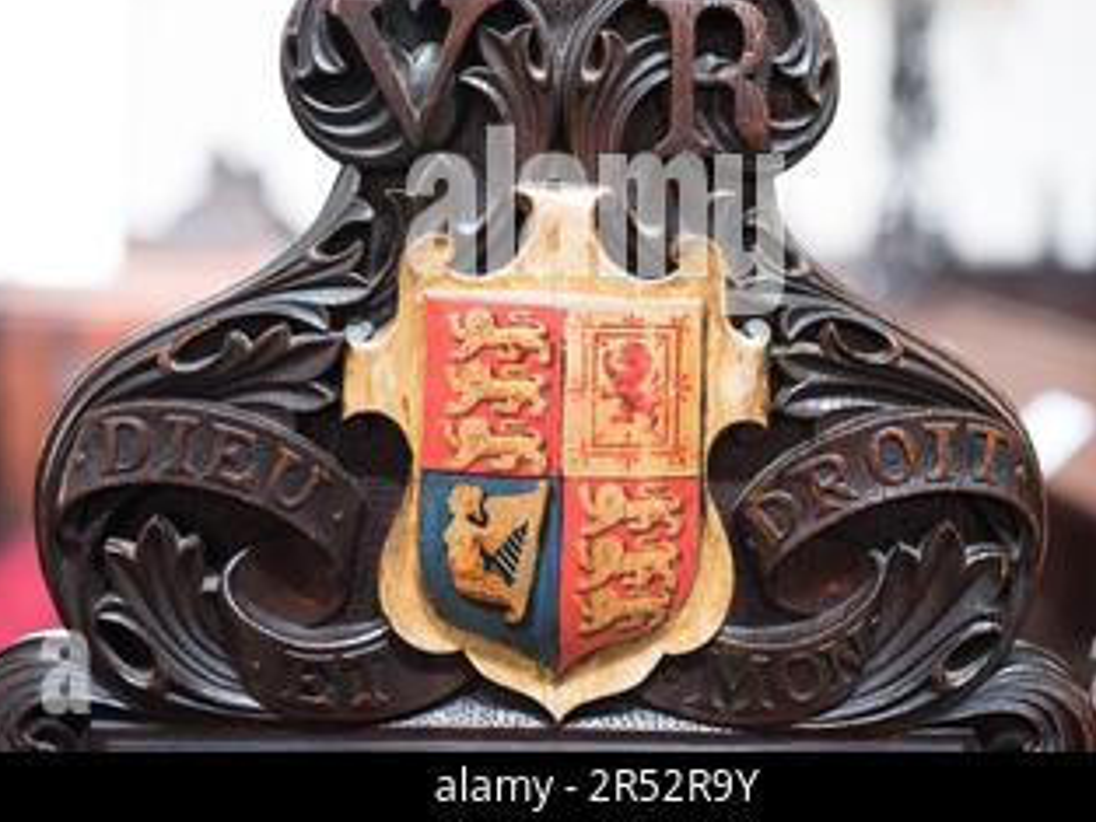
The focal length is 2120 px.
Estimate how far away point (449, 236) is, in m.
0.851
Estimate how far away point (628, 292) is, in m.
0.848
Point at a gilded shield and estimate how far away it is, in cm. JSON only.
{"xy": [558, 456], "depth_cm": 84.3}
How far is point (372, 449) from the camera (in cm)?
86.2
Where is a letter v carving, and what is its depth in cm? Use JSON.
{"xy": [428, 64], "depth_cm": 85.5}
